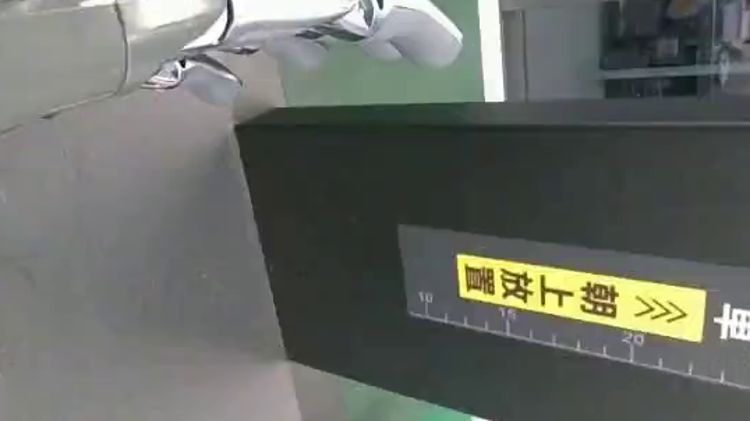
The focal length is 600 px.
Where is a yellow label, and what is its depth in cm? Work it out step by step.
Pixel: (621, 303)
Edges: (458, 279), (705, 316)
Size in the image = sqrt((705 - 458)**2 + (316 - 279)**2) = 250 px
True size ~ 9.3 cm
Depth = focal length * true size / size in the image = 600 * 9.3 / 250 = 22.3 cm
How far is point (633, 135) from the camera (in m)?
0.200
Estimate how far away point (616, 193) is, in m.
0.211
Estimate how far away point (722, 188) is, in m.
0.190
